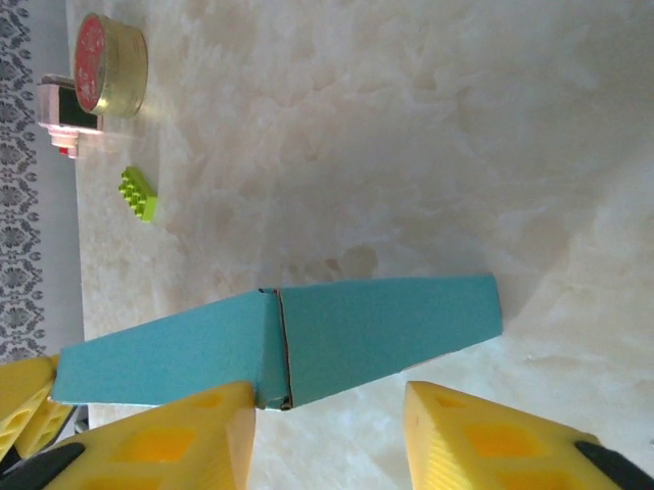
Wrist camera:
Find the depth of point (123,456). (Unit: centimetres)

6.3 cm, roughly.

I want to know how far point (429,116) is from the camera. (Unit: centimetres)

I'd estimate 20.4 cm.

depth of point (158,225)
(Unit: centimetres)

Somewhere near 41.3 cm.

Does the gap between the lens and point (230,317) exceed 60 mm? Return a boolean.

true

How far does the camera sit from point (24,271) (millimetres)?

It's roughly 590 mm from the lens.

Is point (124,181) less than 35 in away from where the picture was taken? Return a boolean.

true

